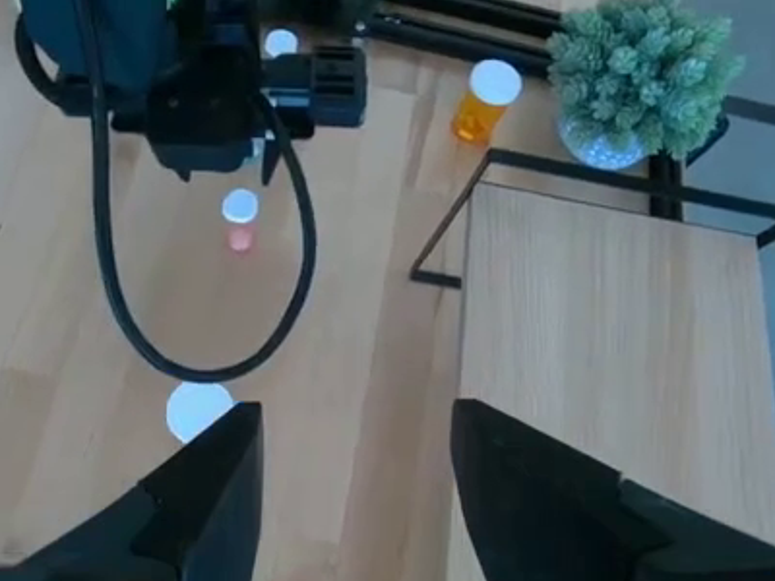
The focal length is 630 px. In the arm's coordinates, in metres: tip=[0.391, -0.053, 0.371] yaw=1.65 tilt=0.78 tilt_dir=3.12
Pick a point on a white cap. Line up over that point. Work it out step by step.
White cap: at (243, 214)
Where the gripper would land: (262, 565)
Gap right in the image: about -0.025 m
Gap up in the image: about 0.249 m
Image right, in the arm's axes = (cos(yaw), sin(yaw)) = (cos(1.65), sin(1.65)) = (-0.079, 0.997)
Image up, in the arm's axes = (-sin(yaw), cos(yaw)) = (-0.997, -0.079)
Move = gap right * image right + gap up * image up = -0.025 * (-0.079, 0.997) + 0.249 * (-0.997, -0.079) = (-0.246, -0.045) m
Target = tip + move = (0.391, -0.053) + (-0.246, -0.045) = (0.145, -0.098) m
Distance to move = sqrt((-0.246)^2 + (-0.045)^2) = 0.250 m
Already lined up (within 0.02 m)? 0.250 >= 0.02, so no
